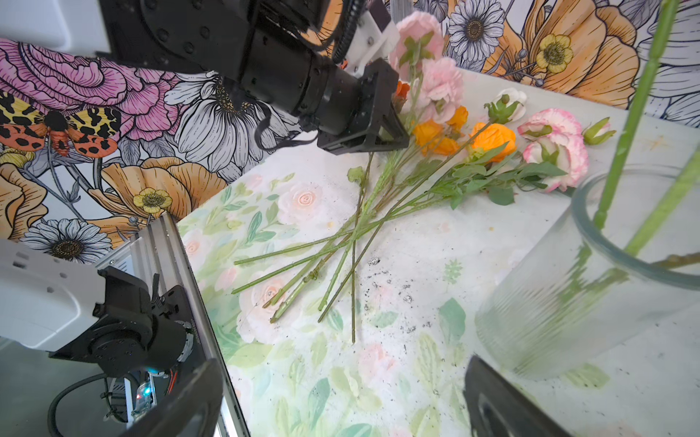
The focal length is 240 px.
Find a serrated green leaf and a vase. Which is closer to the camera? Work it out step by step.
Serrated green leaf: at (453, 316), depth: about 29.7 cm
Vase: at (582, 295), depth: about 14.2 cm
Depths: 14.2 < 29.7
Closer: vase
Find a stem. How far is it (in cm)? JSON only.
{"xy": [618, 164], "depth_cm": 12.7}
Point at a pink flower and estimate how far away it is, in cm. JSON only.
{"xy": [572, 160], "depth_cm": 30.8}
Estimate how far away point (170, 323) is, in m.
0.319
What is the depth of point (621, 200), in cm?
13.2
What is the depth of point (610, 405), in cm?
22.6
